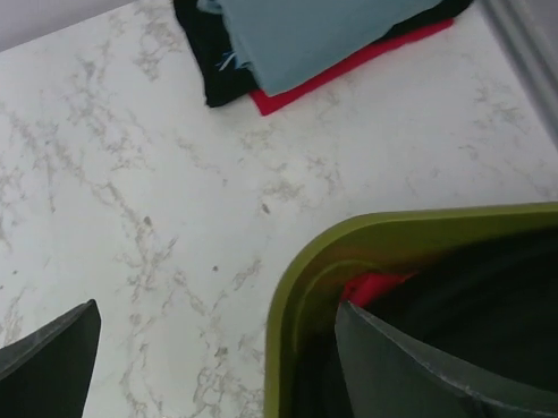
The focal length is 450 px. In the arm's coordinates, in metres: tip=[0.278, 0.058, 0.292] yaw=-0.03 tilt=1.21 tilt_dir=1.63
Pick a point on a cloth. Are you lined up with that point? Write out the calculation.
Cloth: at (293, 28)
Where the gripper would land if lowered straight down: (264, 352)
Offset right in the picture ≈ 0.030 m
Offset up in the picture ≈ 0.310 m
Picture right, in the arm's axes = (cos(yaw), sin(yaw)) = (cos(-0.03), sin(-0.03)) = (1.000, -0.030)
Picture up, in the arm's axes = (-sin(yaw), cos(yaw)) = (0.030, 1.000)
Move = offset right × picture right + offset up × picture up = 0.030 × (1.000, -0.030) + 0.310 × (0.030, 1.000) = (0.039, 0.309) m
New position = tip + move = (0.278, 0.058) + (0.039, 0.309) = (0.317, 0.367) m
Length of the move = √(0.039² + 0.309²) = 0.311 m
Lined up (within 0.02 m)? 0.311 ≥ 0.02, so no
